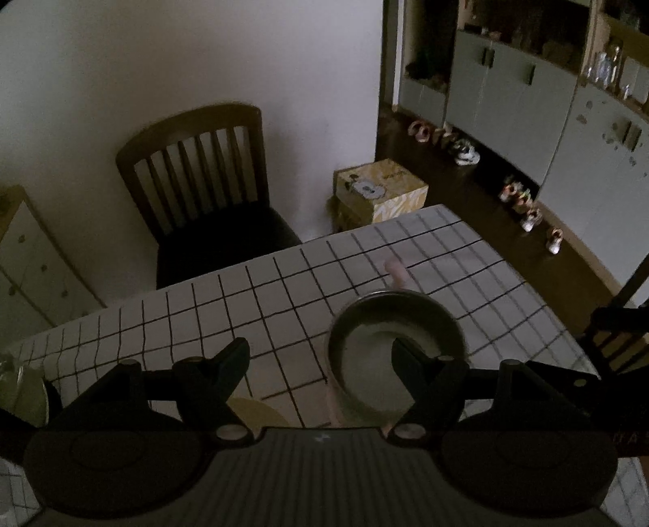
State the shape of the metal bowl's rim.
The bowl's rim is round.
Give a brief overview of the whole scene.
A black gripper is held over a table with a metal bowl on it, in a dimly lit room. Behind the table are a dark wooden chair against a plain wall and a yellowish box. Pale cabinets stand on the right, with several shoes on the floor in front of them.
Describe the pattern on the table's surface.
It has a grid of thin dark lines on a pale background.
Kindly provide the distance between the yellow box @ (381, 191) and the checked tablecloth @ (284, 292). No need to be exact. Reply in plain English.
Just about 795 mm.
